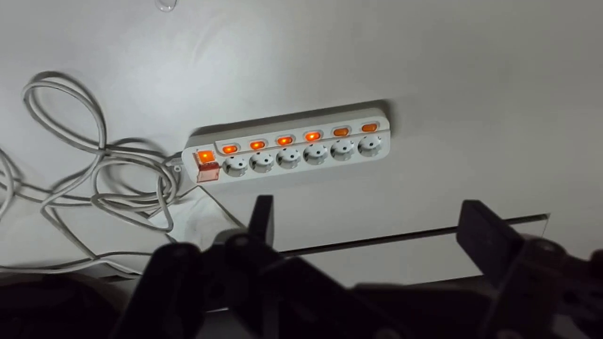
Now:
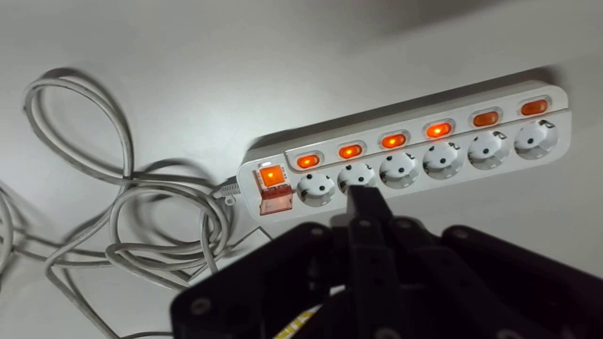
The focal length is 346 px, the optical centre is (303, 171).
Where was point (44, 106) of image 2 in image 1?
[37, 96]
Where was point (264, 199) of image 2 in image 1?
[200, 171]
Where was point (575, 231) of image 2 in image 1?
[405, 196]
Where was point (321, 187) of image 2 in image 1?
[240, 164]
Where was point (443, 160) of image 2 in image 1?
[318, 152]
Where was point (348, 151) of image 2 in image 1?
[256, 145]
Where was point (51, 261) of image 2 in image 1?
[45, 203]
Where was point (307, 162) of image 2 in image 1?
[229, 149]
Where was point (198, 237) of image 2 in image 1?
[154, 189]
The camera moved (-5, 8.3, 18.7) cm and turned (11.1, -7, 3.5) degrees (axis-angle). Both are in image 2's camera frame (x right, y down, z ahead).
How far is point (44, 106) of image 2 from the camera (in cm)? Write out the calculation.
Same point in image 1: (37, 96)
Lens distortion: small
With the camera's turn undone = (37, 96) rotated by (-11.1, 7, -3.5) degrees = (101, 181)
Shift in y = 181 - 106 = 75 px
Pixels from centre = 181 - 171 = 10 px
Depth = (focal length × move down - pixels from centre × move ahead) / shift = (346 × 8.3 - 10 × 18.7) / 75 = (2871.8 - 187) / 75 = 2684.8 / 75 = 35.8 cm
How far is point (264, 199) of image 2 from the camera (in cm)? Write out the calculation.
Same point in image 1: (200, 171)
Lens distortion: small
With the camera's turn undone = (200, 171) rotated by (-11.1, 7, -3.5) degrees = (245, 243)
Shift in y = 243 - 199 = 44 px
Pixels from centre = 243 - 171 = 72 px
Depth = (focal length × move down - pixels from centre × move ahead) / shift = (346 × 8.3 - 72 × 18.7) / 44 = (2871.8 - 1346.4) / 44 = 1525.4 / 44 = 34.7 cm
